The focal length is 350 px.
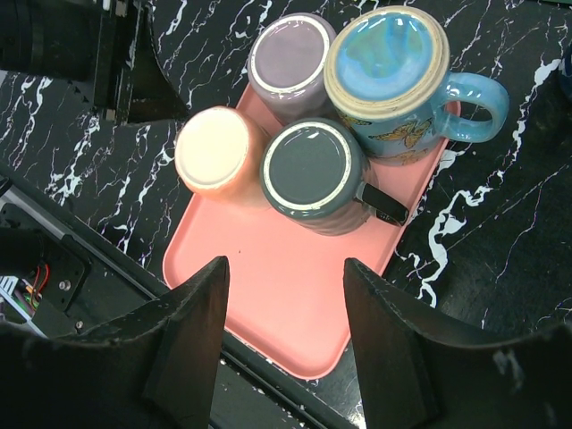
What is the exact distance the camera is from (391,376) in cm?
7.9

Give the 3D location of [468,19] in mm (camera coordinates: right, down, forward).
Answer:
(172, -191, 332)

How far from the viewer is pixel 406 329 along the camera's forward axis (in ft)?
0.241

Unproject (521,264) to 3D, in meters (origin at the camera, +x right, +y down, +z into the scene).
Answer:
(0.192, 0.038, 0.287)

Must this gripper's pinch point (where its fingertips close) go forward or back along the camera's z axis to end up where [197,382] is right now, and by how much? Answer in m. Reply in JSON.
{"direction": "back", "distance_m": 0.051}

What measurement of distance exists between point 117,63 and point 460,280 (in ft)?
1.093

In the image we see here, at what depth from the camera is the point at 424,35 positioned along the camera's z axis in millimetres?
223

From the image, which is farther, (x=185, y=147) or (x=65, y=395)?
(x=185, y=147)

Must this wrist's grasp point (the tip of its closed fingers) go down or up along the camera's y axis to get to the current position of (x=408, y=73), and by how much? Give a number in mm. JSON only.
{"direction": "up", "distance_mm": 112}

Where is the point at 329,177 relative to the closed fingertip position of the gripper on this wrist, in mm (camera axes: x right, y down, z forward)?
(31, -50, 113)

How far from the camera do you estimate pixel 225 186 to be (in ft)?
0.953

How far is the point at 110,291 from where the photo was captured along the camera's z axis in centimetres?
42.8

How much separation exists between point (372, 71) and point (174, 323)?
21.2 cm

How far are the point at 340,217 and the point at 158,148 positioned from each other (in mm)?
273

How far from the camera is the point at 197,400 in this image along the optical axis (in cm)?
9.9

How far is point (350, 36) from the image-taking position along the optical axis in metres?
0.243

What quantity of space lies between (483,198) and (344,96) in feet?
0.532

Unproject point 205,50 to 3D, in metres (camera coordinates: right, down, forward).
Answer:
(-0.106, -0.211, 0.437)

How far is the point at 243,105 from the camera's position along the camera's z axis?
15.46 inches

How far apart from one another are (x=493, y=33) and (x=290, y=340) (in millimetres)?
348

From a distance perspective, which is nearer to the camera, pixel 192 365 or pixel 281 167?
pixel 192 365

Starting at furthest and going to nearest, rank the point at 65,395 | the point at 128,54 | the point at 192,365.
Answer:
1. the point at 128,54
2. the point at 192,365
3. the point at 65,395

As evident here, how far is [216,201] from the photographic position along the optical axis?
1.020 feet

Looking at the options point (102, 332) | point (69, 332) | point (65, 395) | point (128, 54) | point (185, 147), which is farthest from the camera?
point (69, 332)

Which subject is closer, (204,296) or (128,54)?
(204,296)

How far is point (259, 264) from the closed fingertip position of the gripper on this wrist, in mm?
219

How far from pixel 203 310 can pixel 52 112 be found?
0.563m
